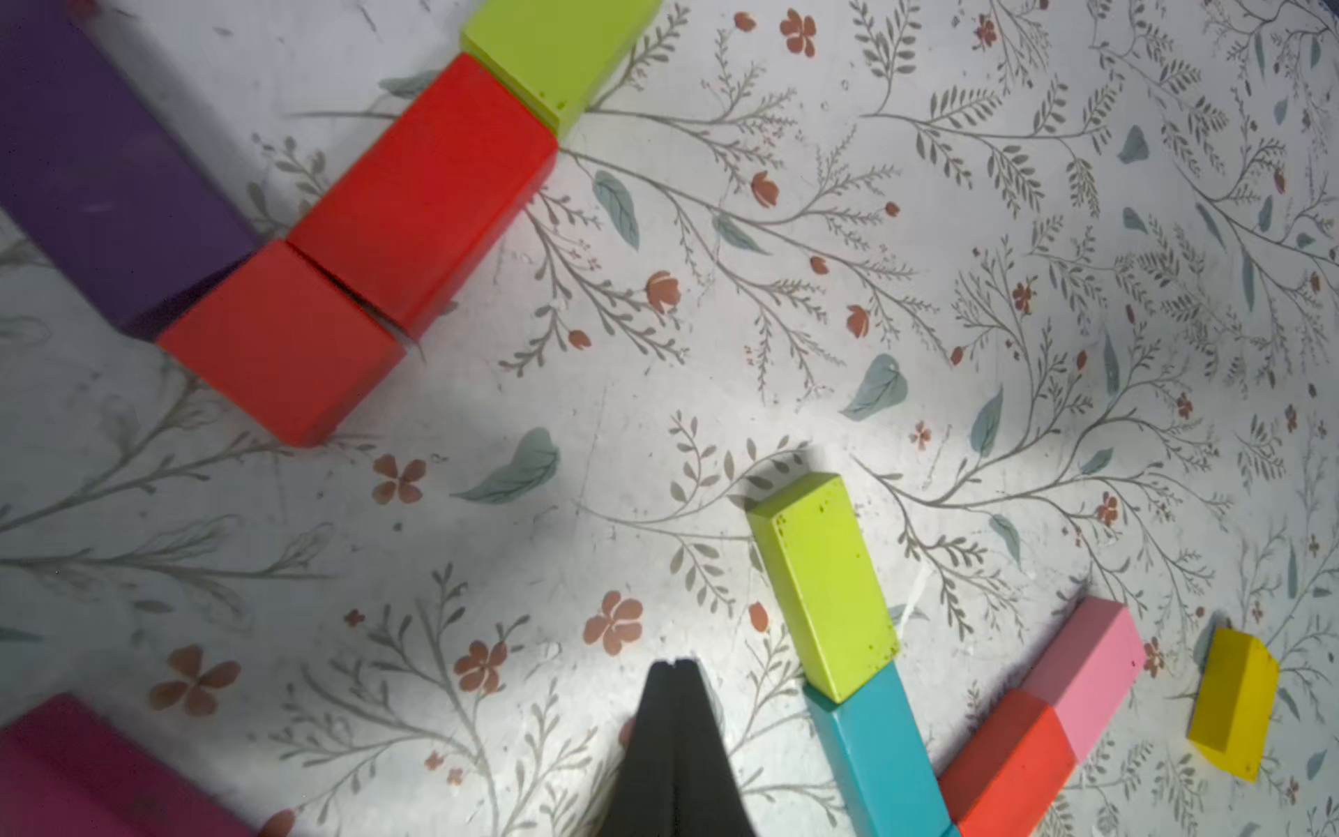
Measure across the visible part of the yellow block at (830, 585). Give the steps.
Real size: about 3.2 cm
Edges: (779, 604), (874, 570)
Apparent size = sqrt((874 - 779)^2 + (604 - 570)^2) = 101 px
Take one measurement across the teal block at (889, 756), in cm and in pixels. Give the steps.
Real size: about 3.1 cm
Edges: (835, 777), (922, 745)
Apparent size = sqrt((922 - 835)^2 + (777 - 745)^2) = 93 px
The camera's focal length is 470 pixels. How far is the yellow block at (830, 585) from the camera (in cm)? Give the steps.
Distance = focal length * real size / apparent size = 470 * 3.2 / 101 = 14.9 cm
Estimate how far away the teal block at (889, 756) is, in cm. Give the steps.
Distance = focal length * real size / apparent size = 470 * 3.1 / 93 = 15.7 cm
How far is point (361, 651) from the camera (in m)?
0.11
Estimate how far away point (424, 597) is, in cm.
11.7
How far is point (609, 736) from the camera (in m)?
0.13
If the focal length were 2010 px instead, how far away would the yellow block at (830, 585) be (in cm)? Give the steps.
Distance = focal length * real size / apparent size = 2010 * 3.2 / 101 = 63.7 cm
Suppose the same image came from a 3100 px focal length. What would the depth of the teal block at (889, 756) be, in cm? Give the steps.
Distance = focal length * real size / apparent size = 3100 * 3.1 / 93 = 103.3 cm
